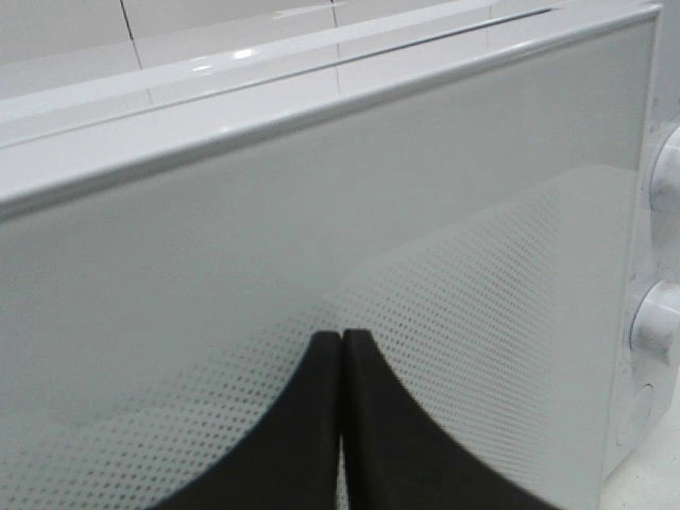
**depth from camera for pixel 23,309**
8.9 cm

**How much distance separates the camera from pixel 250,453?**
7.1 cm

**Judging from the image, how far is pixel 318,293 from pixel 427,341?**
4.3 cm

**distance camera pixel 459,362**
15.9 cm

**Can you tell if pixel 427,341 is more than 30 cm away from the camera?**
no

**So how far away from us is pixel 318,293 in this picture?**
12.2 cm

